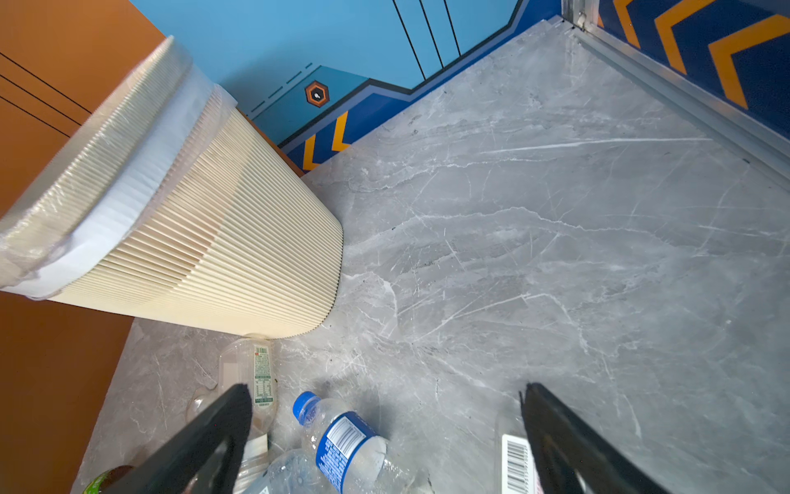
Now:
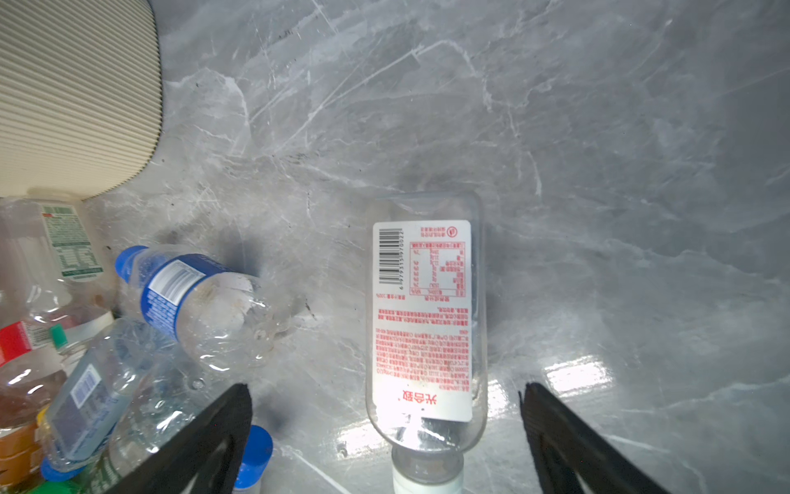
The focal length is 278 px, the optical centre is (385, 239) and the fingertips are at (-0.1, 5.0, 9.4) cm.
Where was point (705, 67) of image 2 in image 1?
[770, 363]
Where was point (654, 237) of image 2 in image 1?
out of view
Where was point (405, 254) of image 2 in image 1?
[528, 468]
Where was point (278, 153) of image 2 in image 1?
[416, 342]
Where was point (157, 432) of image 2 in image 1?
out of view
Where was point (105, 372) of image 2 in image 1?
out of view
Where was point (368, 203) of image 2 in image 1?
[486, 402]
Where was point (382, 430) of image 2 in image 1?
out of view
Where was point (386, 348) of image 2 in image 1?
out of view
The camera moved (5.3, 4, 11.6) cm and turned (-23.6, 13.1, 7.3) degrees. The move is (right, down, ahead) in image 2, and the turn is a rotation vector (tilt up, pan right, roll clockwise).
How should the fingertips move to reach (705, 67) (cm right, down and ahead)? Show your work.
In image 1: (770, 363)
Lens distortion: small, but non-square pixels can throw off triangulation
Depth ≈ 14.8 cm
Right of the camera ≈ 17.1 cm
Down from the camera ≈ -8.6 cm
From the fingertips = (right, down, depth) - fingertips = (17.1, -8.6, 14.8) - (-0.1, 5.0, 9.4) = (17.2, -13.6, 5.4) cm
Between the fingers? no
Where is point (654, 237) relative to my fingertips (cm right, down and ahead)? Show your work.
In image 1: out of view, so can't triangulate
Depth ≈ 15.1 cm
Right of the camera = (x - centre x) · depth / focal length = (654 - 385) · 15.1 / 278 = 14.6 cm
Down from the camera = (y - centre y) · depth / focal length = (237 - 239) · 15.1 / 278 = -0.1 cm
From the fingertips = (right, down, depth) - fingertips = (14.6, -0.1, 15.1) - (-0.1, 5.0, 9.4) = (14.7, -5.1, 5.7) cm
Between the fingers? no
